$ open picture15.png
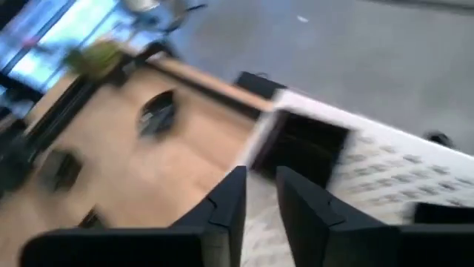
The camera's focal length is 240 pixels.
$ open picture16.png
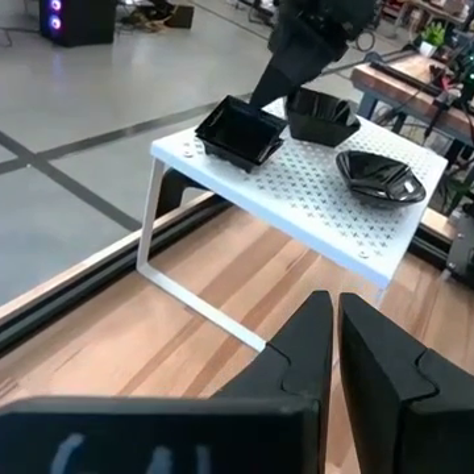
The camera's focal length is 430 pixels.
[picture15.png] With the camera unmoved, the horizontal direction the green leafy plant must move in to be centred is right.
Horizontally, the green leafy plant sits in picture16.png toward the right.
